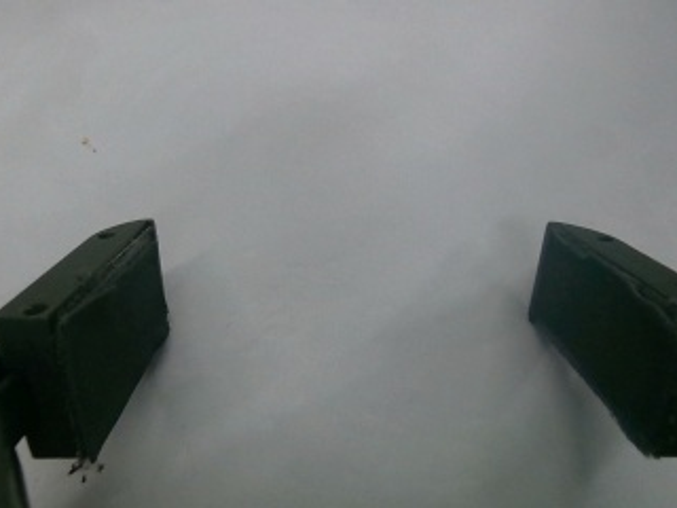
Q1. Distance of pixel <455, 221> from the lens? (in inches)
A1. About 4.5 in

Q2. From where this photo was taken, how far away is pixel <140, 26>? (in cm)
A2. About 13.5 cm

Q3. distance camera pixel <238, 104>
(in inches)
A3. About 4.9 in

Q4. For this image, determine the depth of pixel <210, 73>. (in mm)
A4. About 129 mm

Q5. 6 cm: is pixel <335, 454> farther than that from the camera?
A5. Yes

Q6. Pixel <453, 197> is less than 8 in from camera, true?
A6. Yes

